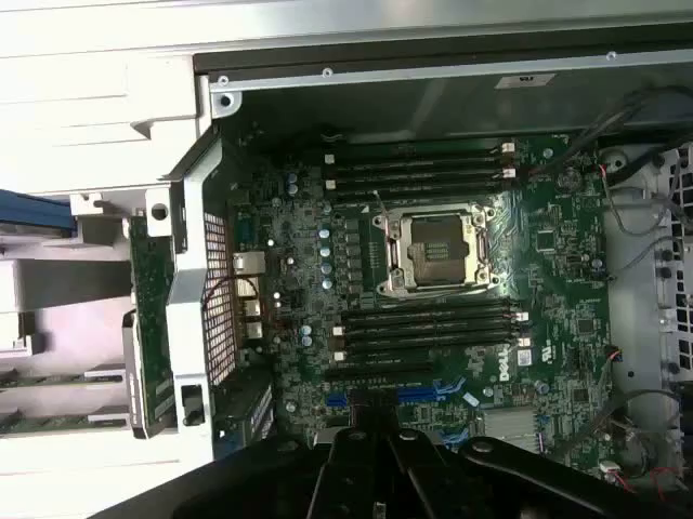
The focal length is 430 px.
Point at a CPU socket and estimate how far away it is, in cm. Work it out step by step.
Location: (436, 243)
Edges: (386, 253), (487, 247)
Size in pixels = sqrt((487 - 386)^2 + (253 - 247)^2) = 101 px
Actual size ≈ 8.3 cm
Depth = focal length * actual size / size in pixels = 430 * 8.3 / 101 = 35.3 cm
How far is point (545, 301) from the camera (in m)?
0.354
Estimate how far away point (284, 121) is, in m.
0.271
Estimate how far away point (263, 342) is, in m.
0.349
